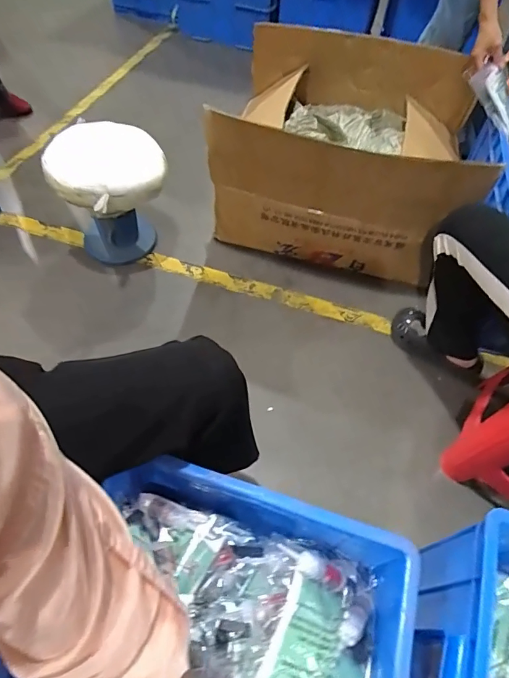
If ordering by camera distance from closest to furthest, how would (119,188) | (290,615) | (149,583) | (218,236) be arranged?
(149,583)
(290,615)
(119,188)
(218,236)

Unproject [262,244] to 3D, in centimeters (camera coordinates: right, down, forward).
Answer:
(2.5, -28.0, 125.9)

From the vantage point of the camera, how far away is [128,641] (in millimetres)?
296

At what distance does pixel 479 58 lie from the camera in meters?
1.06

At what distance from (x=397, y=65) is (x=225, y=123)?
668mm

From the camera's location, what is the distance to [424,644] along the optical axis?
57.3 cm

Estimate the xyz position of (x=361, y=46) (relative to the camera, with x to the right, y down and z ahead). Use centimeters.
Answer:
(31.3, -85.4, 124.6)

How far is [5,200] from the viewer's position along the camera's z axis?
1.55 meters

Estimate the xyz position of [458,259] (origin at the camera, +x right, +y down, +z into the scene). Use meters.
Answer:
(0.382, -0.149, 0.799)

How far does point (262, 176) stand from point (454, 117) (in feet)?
2.33

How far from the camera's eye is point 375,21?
85.86 inches

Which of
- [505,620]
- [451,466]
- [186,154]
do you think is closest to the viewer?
[505,620]

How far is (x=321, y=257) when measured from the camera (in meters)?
1.24

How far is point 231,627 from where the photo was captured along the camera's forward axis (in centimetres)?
51.5

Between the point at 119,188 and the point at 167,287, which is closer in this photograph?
the point at 119,188

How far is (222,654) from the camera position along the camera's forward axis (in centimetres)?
49.8

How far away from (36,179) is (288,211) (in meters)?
0.93

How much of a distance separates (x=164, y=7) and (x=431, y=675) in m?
2.90

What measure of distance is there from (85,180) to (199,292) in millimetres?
388

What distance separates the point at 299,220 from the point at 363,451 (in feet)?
2.00

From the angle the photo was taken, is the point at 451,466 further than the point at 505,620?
Yes

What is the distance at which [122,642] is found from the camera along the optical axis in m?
0.29

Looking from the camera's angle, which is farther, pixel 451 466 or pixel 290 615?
pixel 451 466
